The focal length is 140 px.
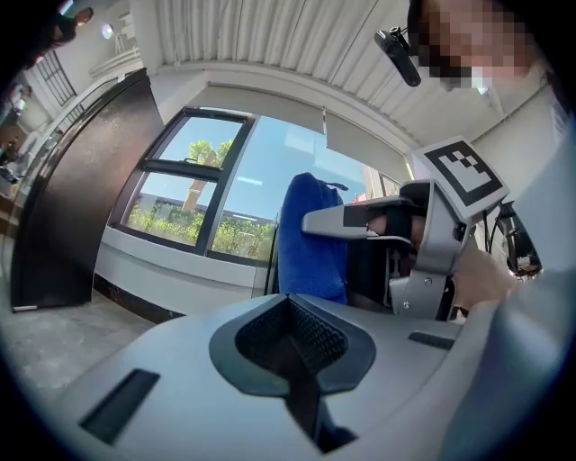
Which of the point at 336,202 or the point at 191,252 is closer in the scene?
the point at 336,202

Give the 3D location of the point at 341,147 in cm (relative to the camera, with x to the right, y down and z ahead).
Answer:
(65.0, -98.0, 141.5)

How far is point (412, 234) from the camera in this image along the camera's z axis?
83 mm

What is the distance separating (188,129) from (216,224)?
1.244 meters

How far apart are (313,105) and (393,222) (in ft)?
7.584

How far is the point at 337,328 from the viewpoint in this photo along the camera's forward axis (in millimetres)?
60

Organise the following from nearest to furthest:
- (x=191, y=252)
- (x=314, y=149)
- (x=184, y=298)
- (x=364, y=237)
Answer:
(x=364, y=237)
(x=184, y=298)
(x=191, y=252)
(x=314, y=149)

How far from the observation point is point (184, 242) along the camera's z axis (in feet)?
2.847

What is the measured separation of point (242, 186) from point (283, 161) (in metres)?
0.504

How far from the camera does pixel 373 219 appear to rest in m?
0.101

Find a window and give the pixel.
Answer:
(194, 194)

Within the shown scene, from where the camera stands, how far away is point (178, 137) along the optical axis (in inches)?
41.58

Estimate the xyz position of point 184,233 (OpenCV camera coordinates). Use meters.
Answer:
(-0.785, 0.034, 0.894)

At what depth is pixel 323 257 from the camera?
0.139 m

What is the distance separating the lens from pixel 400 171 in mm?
1718

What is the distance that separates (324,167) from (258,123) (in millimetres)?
923

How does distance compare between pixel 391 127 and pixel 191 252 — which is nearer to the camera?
pixel 191 252

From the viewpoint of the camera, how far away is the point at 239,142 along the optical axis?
3.635 ft
